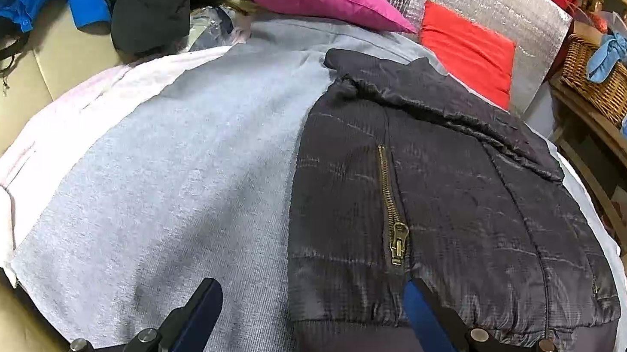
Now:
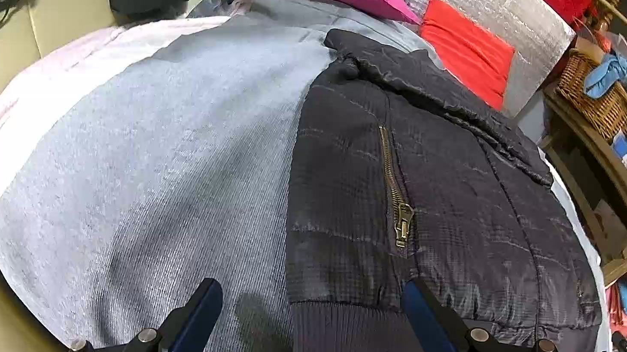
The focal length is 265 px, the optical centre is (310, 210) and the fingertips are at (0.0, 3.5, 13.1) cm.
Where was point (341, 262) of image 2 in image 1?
[336, 284]
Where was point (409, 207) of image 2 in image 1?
[404, 226]
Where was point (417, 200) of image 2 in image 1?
[414, 218]
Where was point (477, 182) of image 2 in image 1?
[479, 190]
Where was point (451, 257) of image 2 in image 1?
[447, 271]
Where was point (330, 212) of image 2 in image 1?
[326, 239]
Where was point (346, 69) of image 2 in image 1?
[344, 91]
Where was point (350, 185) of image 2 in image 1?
[346, 210]
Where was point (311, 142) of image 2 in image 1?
[309, 172]
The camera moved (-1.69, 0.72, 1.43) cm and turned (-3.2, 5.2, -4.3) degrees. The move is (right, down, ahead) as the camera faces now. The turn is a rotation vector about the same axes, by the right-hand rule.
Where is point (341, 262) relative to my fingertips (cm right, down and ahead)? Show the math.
In image 1: (336, 284)
Lens distortion: small
With the camera's turn undone = (336, 284) rotated by (3.2, -5.2, 4.3) degrees = (307, 269)
Disparity in x = 307 - 341 = -34 px
Pixels from centre = 307 - 310 = -3 px
Depth = (focal length × move right - pixels from centre × move ahead) / disparity = (265 × (-1.69) - (-3) × 1.43) / (-34) = (-447.85 - (-4.29)) / (-34) = -443.56 / (-34) = 13.0 cm
Right of the camera = (x - centre x) × depth / focal length = (341 - 310) × 13.0 / 265 = 1.5 cm
Down from the camera = (y - centre y) × depth / focal length = (262 - 210) × 13.0 / 265 = 2.6 cm
From the fingertips = (right, down, depth) - fingertips = (1.5, 2.6, 13.0) - (0.0, 3.5, 13.1) = (1.5, -0.9, -0.1) cm
Between the fingers? yes
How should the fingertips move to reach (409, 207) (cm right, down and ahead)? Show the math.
In image 1: (404, 226)
Lens distortion: small
With the camera's turn undone = (404, 226) rotated by (3.2, -5.2, 4.3) degrees = (377, 217)
Disparity in x = 377 - 409 = -32 px
Pixels from centre = 377 - 310 = 67 px
Depth = (focal length × move right - pixels from centre × move ahead) / disparity = (265 × (-1.69) - 67 × 1.43) / (-32) = (-447.85 - 95.81) / (-32) = -543.66 / (-32) = 17.0 cm
Right of the camera ≈ 6.7 cm
Down from the camera ≈ -0.2 cm
From the fingertips = (right, down, depth) - fingertips = (6.7, -0.2, 17.0) - (0.0, 3.5, 13.1) = (6.7, -3.7, 3.9) cm
Between the fingers? no
